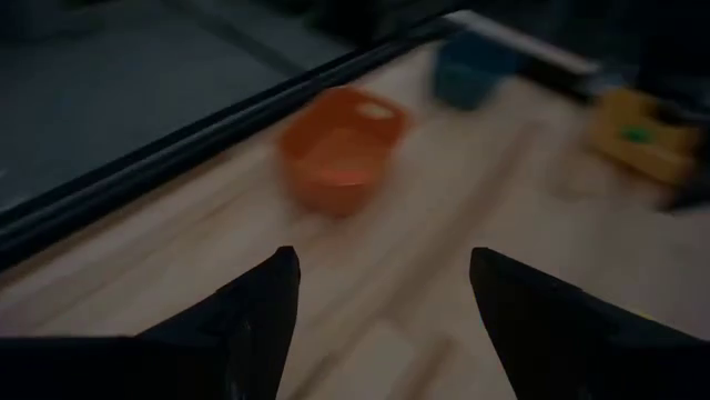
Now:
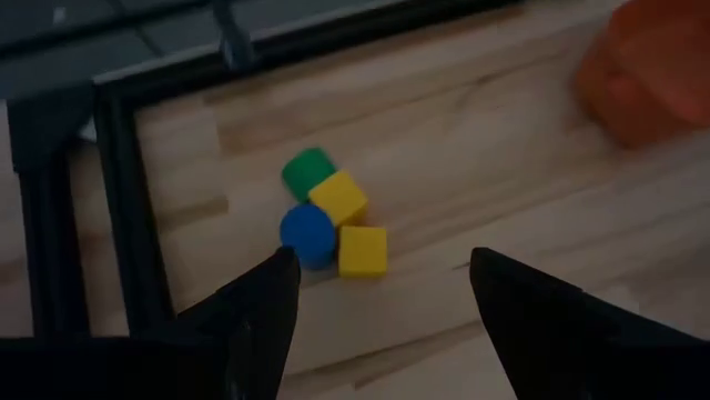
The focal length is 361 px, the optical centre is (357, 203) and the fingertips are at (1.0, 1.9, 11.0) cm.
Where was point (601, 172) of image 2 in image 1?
[333, 240]
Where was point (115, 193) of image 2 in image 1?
out of view
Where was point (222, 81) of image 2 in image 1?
out of view
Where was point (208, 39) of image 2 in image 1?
out of view
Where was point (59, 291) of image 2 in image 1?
out of view
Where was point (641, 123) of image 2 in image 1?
[338, 200]
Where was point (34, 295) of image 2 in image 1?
out of view
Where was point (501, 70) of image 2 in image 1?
[226, 200]
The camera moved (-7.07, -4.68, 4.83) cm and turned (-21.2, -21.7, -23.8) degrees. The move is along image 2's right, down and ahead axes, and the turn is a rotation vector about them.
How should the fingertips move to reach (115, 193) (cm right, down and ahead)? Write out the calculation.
Same point in image 1: out of view, so can't triangulate
Estimated depth: about 23.9 cm
Right of the camera: about -16.2 cm
Down from the camera: about -0.7 cm
Offset = (right, down, depth) - fingertips = (-16.2, -0.7, 23.9) - (1.0, 1.9, 11.0) = (-17.2, -2.6, 12.9) cm
Would the fingertips close on that exact spot? no
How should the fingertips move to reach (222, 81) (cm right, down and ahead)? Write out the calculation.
Same point in image 1: out of view, so can't triangulate
Estimated depth: about 27.8 cm
Right of the camera = (x - centre x) * depth / focal length = (222 - 357) * 27.8 / 361 = -10.4 cm
Down from the camera = (y - centre y) * depth / focal length = (81 - 203) * 27.8 / 361 = -9.4 cm
Offset = (right, down, depth) - fingertips = (-10.4, -9.4, 27.8) - (1.0, 1.9, 11.0) = (-11.4, -11.3, 16.8) cm
Would the fingertips close on that exact spot? no
